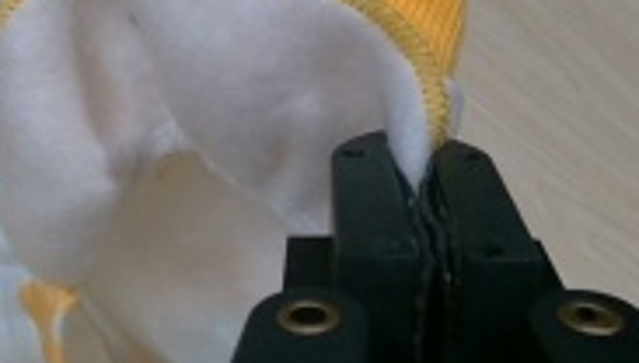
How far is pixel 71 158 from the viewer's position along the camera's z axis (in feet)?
0.375

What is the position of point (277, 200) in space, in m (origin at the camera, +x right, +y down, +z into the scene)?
(-0.006, 0.003, 0.114)

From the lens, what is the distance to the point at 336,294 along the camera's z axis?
7.4 cm

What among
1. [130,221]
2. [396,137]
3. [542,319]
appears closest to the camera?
[542,319]

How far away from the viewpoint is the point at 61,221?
123 mm

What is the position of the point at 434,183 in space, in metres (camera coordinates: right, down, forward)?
(0.014, 0.000, 0.093)

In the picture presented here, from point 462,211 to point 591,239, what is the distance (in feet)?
0.733

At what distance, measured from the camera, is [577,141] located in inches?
12.14

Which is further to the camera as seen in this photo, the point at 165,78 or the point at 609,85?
the point at 609,85

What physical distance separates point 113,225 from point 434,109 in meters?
0.059

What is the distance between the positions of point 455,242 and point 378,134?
2.6cm

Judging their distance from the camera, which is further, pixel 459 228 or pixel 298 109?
pixel 298 109

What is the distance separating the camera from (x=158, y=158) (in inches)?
4.57

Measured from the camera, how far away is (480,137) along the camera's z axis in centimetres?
30.3

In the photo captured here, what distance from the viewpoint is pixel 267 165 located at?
0.109 meters

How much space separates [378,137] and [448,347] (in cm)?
3.1

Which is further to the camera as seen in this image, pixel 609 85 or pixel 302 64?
pixel 609 85

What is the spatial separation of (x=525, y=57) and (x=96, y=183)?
0.820 ft

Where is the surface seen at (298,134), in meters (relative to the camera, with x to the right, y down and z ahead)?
(-0.003, -0.007, 0.105)

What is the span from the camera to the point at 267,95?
0.101 meters

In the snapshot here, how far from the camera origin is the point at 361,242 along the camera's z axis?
7.7 centimetres

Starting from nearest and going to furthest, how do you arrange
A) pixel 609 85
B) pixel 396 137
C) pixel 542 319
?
1. pixel 542 319
2. pixel 396 137
3. pixel 609 85
